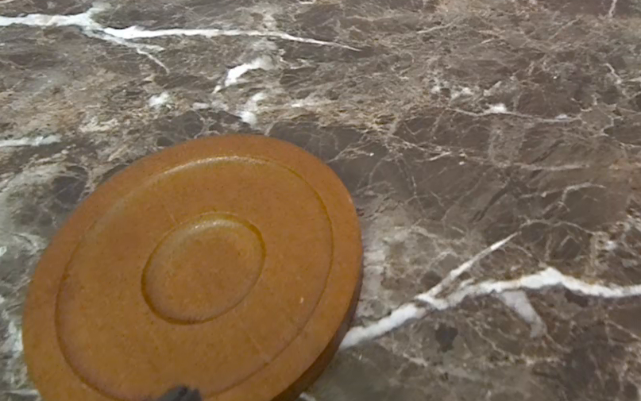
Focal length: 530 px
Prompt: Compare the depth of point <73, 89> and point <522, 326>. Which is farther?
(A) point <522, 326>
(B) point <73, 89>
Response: B

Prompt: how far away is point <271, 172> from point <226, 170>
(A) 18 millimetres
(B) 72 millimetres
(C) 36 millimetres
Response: A

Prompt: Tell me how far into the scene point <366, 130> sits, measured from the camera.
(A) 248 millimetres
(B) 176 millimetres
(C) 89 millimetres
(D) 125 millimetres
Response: A

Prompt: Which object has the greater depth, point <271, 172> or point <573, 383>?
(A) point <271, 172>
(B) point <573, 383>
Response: A

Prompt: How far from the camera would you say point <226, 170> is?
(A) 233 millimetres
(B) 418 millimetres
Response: A

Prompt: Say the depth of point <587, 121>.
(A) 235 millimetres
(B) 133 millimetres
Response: A

